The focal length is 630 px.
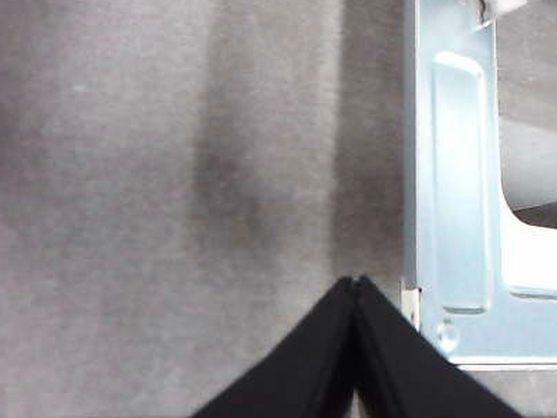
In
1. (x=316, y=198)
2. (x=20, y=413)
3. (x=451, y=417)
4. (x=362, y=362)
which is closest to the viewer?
(x=451, y=417)

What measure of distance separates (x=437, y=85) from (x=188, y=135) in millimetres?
74

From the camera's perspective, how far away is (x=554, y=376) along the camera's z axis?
0.792ft

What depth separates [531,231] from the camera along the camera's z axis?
0.573 feet

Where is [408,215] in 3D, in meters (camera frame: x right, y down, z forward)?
(0.033, 0.002, 0.158)

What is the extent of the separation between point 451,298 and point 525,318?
0.085ft

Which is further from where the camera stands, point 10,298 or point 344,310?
point 10,298

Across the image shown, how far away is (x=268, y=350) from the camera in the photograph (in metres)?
0.194

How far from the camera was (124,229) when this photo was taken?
0.180 m

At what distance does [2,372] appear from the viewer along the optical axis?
0.165 metres

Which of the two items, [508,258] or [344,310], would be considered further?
[508,258]

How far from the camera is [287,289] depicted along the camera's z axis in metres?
0.198

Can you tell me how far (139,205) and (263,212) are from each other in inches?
1.46

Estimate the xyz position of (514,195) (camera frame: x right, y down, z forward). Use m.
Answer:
(0.094, -0.005, 0.244)

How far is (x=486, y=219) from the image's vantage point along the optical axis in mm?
165

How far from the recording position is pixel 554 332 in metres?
0.170

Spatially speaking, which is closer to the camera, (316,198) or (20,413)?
(20,413)

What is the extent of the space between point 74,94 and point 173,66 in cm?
2.9

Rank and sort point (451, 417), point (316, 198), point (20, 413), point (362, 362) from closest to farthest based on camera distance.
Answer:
1. point (451, 417)
2. point (362, 362)
3. point (20, 413)
4. point (316, 198)

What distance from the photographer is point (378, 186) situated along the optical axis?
0.217m

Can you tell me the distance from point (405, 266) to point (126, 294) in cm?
7.6

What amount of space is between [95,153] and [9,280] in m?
0.038

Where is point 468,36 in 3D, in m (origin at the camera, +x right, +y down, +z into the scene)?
(0.055, -0.050, 0.176)
